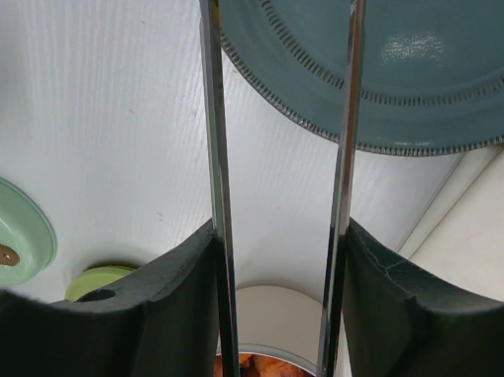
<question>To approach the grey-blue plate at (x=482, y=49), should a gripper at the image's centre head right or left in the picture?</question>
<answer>right</answer>
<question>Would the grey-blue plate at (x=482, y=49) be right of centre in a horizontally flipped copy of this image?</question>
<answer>no</answer>
